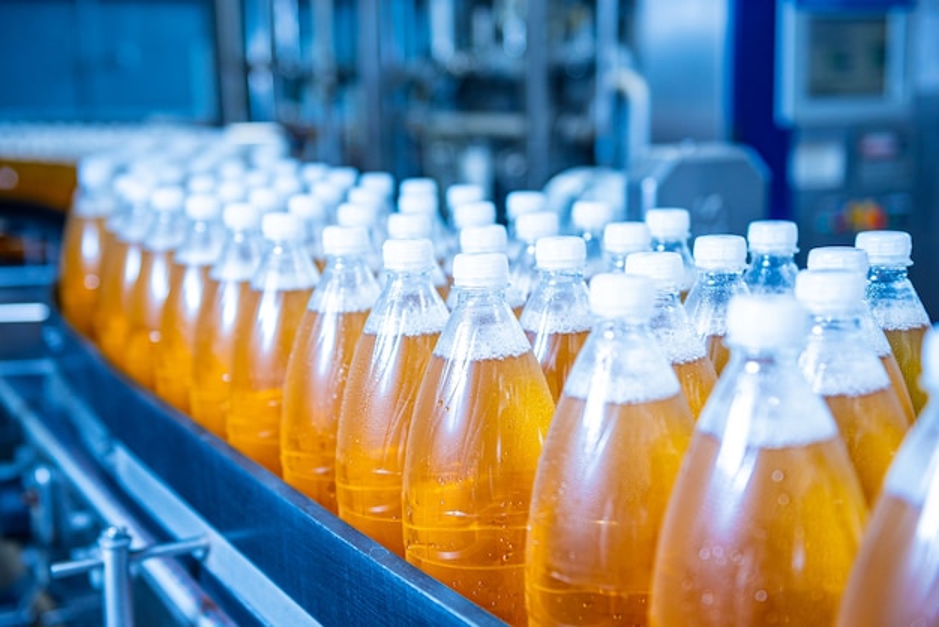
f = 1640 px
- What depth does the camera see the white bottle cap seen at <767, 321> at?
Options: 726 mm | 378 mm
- 726 mm
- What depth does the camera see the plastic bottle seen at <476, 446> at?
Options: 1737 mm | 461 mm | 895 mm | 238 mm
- 895 mm
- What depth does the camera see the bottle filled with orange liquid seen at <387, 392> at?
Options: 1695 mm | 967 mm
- 967 mm
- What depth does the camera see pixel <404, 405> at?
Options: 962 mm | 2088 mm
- 962 mm
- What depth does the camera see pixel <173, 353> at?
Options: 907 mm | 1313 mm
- 1313 mm
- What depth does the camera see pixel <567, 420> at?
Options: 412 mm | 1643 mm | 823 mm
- 823 mm
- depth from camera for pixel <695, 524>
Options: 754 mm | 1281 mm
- 754 mm
